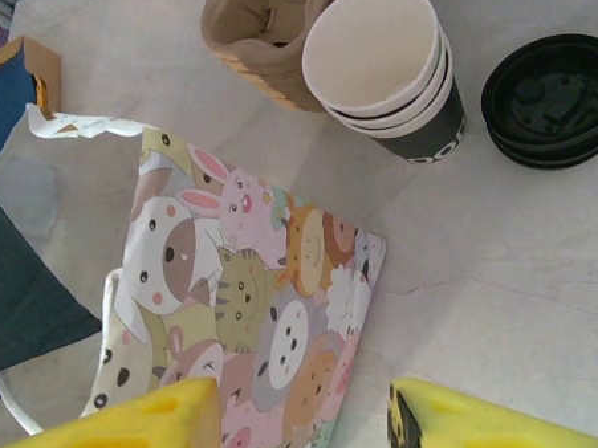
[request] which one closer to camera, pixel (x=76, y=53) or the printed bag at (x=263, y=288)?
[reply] The nearer one is the printed bag at (x=263, y=288).
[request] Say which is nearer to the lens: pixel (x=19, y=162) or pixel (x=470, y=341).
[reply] Pixel (x=19, y=162) is nearer.
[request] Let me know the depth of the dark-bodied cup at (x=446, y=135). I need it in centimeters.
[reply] 37.8 cm from the camera.
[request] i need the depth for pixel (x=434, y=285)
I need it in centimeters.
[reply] Depth: 40.9 cm.
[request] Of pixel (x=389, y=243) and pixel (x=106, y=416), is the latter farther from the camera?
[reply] no
